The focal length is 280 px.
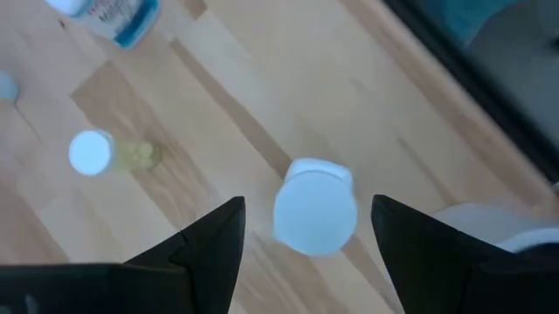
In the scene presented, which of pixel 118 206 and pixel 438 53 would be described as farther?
pixel 118 206

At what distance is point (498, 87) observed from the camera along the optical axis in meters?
0.202

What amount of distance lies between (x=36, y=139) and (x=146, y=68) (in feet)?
0.367

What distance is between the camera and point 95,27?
7.45 inches

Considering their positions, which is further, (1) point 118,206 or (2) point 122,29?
(1) point 118,206

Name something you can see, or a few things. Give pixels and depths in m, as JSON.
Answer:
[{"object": "white-capped bottle", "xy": [314, 208], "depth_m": 0.130}]

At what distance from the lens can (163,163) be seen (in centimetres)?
22.4

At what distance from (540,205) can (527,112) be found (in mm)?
67

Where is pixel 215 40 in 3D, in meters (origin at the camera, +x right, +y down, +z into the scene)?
(-0.052, -0.093, 0.220)

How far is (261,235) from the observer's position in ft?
0.710

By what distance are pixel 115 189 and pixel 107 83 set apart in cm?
8.7

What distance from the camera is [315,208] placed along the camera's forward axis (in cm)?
13.0

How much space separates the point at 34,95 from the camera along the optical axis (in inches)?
9.19

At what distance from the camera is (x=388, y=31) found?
0.683ft

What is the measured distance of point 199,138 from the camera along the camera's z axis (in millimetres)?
221

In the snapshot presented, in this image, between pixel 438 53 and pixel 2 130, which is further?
pixel 2 130

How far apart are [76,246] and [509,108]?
0.351 meters

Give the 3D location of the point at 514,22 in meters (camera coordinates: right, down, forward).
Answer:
(0.167, -0.099, 0.201)
